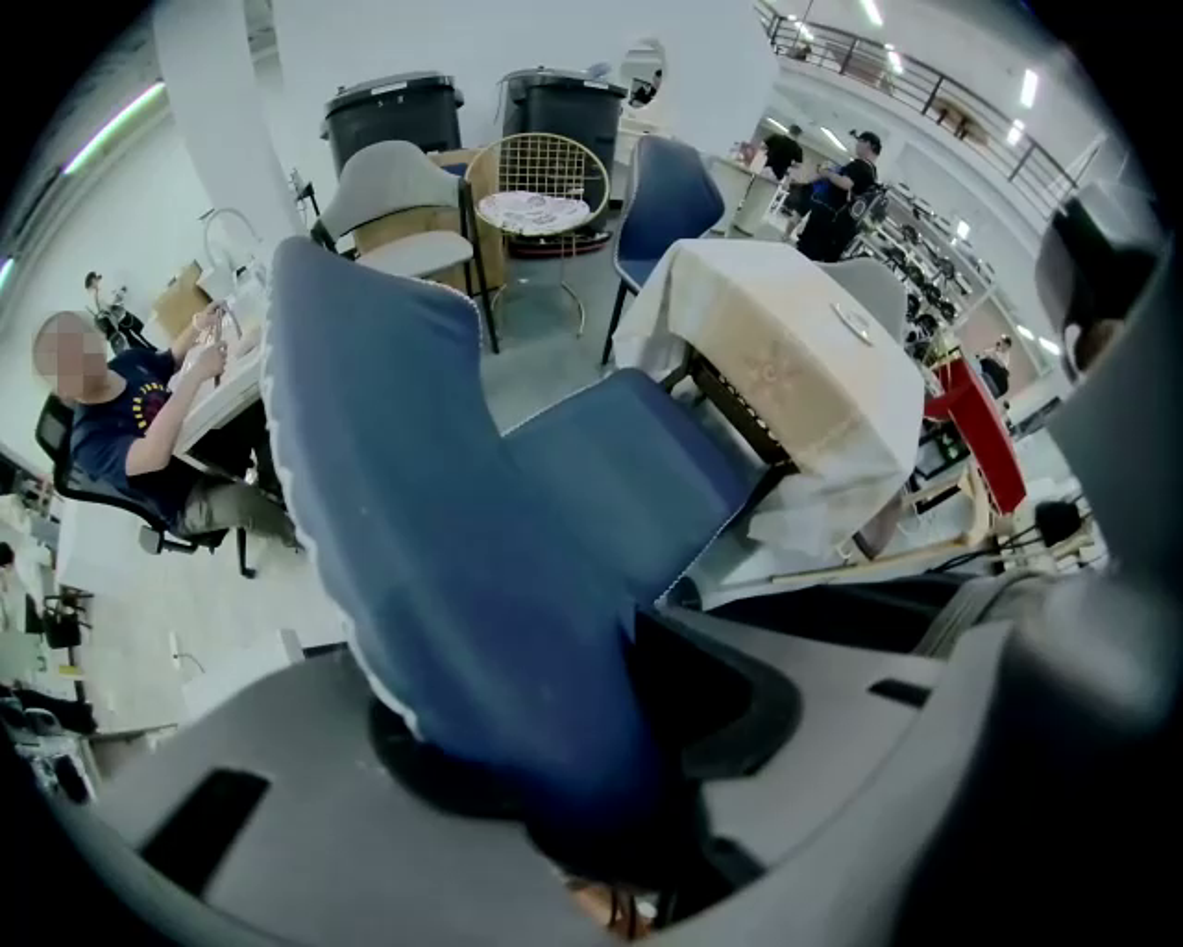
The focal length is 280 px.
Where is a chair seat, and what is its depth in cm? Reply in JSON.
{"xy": [631, 468], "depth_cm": 44.7}
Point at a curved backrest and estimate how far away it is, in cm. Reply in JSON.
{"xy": [651, 222], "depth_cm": 63.1}
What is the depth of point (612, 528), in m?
0.38
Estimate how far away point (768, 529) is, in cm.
61.2
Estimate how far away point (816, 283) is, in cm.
50.2
